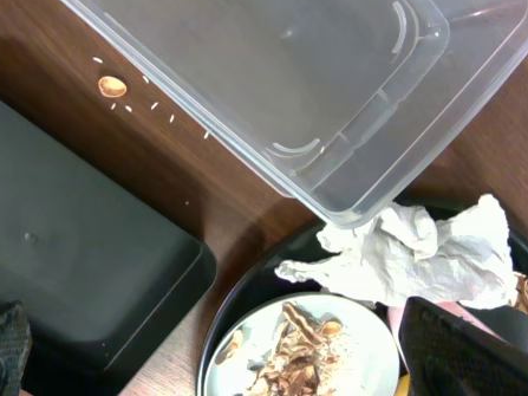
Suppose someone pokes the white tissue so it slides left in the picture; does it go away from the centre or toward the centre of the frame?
Toward the centre

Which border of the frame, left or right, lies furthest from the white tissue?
Left

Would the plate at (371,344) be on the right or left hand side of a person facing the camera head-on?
Left

